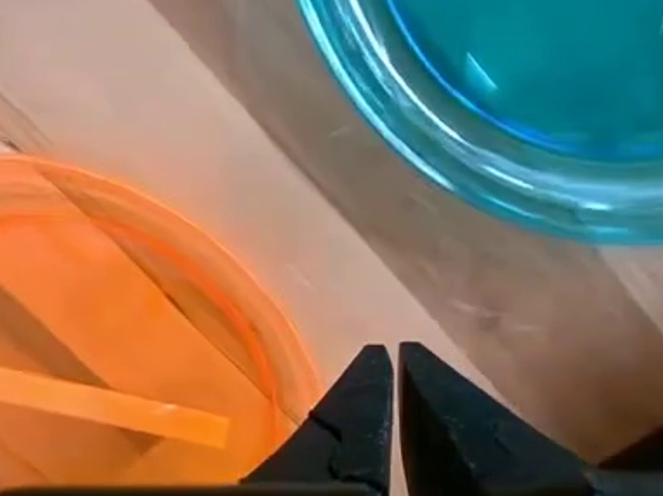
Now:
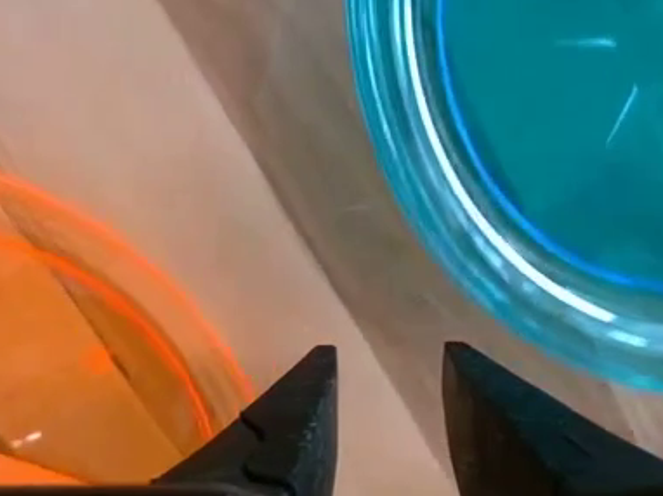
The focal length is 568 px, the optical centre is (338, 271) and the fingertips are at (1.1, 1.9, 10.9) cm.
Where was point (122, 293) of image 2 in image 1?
[161, 239]
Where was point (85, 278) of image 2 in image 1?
[131, 232]
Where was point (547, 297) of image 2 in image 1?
[521, 179]
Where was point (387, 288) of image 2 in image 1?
[378, 197]
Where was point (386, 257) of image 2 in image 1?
[369, 169]
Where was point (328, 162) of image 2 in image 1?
[302, 98]
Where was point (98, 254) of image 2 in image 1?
[135, 211]
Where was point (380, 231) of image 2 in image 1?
[359, 147]
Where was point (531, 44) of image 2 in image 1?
out of view
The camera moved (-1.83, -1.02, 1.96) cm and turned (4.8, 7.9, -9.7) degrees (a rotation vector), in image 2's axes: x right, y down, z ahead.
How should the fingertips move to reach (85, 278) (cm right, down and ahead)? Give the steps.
In image 1: (131, 232)
Lens distortion: small
Without the rotation = (131, 232) rotated by (-4.8, -7.9, 9.7) degrees = (45, 235)
Disparity in y = 235 − 278 = -43 px
Pixels from centre = 235 − 271 = -36 px
Depth = (focal length × move down − pixels from centre × move ahead) ÷ disparity = (568 × (-1.02) − (-36) × 1.96) ÷ (-43) = (-579.36 − (-70.56)) ÷ (-43) = -508.8 ÷ (-43) = 11.8 cm
Right of the camera = (x − centre x) × depth ÷ focal length = (85 − 338) × 11.8 ÷ 568 = -5.3 cm
Down from the camera = (y − centre y) × depth ÷ focal length = (278 − 271) × 11.8 ÷ 568 = 0.1 cm
From the fingertips = (right, down, depth) − fingertips = (-5.3, 0.1, 11.8) − (1.1, 1.9, 10.9) = (-6.4, -1.8, 0.9) cm
Is that point where the fingertips would close? no
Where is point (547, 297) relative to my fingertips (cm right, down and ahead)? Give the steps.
In image 1: (521, 179)
Lens distortion: small
Without the rotation = (521, 179) rotated by (-4.8, -7.9, 9.7) degrees = (445, 254)
Disparity in x = 445 − 547 = -102 px
Pixels from centre = 445 − 338 = 107 px
Depth = (focal length × move right − pixels from centre × move ahead) ÷ disparity = (568 × (-1.83) − 107 × 1.96) ÷ (-102) = (-1039.44 − 209.72) ÷ (-102) = -1249.16 ÷ (-102) = 12.2 cm
Right of the camera = (x − centre x) × depth ÷ focal length = (547 − 338) × 12.2 ÷ 568 = 4.5 cm
Down from the camera = (y − centre y) × depth ÷ focal length = (297 − 271) × 12.2 ÷ 568 = 0.6 cm
From the fingertips = (right, down, depth) − fingertips = (4.5, 0.6, 12.2) − (1.1, 1.9, 10.9) = (3.4, -1.3, 1.3) cm
Is that point where the fingertips would close? no
